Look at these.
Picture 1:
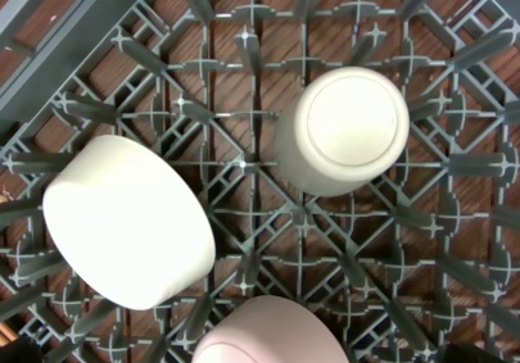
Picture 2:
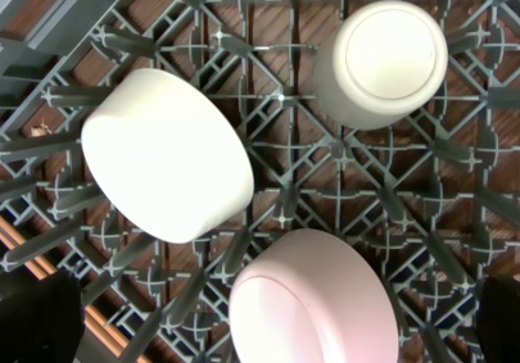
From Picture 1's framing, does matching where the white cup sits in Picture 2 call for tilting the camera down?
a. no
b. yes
b

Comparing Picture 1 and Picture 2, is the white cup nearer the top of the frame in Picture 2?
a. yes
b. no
a

